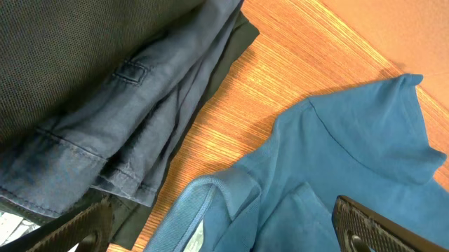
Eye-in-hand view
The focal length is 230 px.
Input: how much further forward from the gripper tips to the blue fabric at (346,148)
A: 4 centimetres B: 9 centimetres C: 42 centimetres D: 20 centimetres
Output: D
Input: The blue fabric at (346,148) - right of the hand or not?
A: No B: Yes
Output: B
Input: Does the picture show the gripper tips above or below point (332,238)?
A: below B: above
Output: B
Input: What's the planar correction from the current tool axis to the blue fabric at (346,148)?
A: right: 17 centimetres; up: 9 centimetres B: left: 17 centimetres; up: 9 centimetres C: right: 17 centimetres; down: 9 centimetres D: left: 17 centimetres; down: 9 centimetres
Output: C
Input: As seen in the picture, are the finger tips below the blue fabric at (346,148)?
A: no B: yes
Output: B
